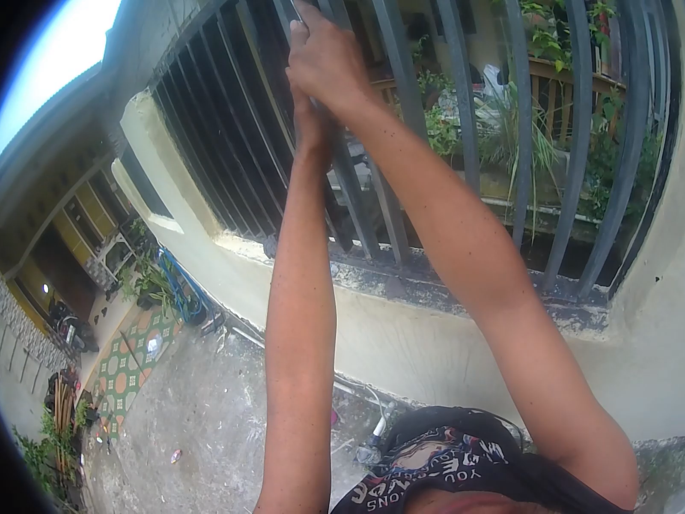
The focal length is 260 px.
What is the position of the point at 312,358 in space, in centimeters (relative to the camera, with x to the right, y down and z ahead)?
(-3.3, 10.6, 26.3)

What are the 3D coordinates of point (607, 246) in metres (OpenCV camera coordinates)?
(0.324, -0.016, 0.201)

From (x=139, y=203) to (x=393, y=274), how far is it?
2.442m

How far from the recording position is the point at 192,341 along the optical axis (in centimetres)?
258.7

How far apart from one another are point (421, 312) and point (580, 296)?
0.276 meters

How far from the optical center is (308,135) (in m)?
0.292

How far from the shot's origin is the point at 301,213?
298mm

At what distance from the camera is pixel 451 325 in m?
0.414

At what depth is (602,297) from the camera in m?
0.263

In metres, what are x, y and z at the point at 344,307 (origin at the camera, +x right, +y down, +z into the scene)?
(0.003, 0.113, 0.584)

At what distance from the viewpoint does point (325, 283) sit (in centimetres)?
30.2

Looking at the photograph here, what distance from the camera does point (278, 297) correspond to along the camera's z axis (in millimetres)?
280

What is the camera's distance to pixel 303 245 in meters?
0.292

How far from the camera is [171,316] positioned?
278.6cm

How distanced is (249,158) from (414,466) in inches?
24.23
